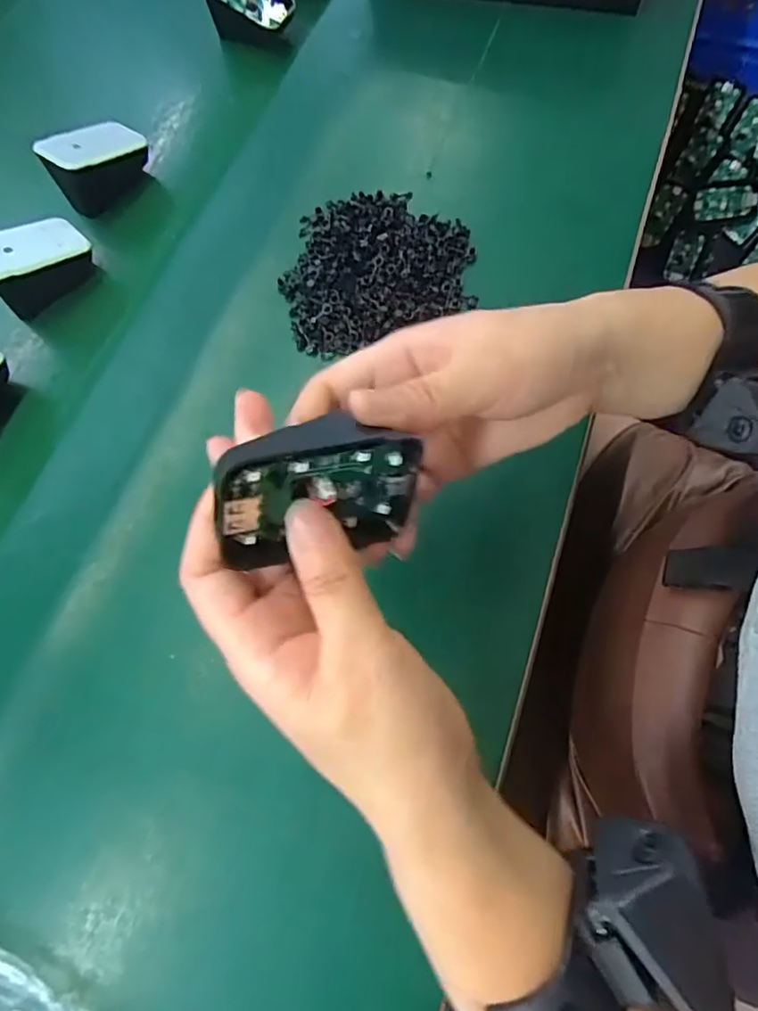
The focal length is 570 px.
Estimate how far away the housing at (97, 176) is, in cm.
40.1
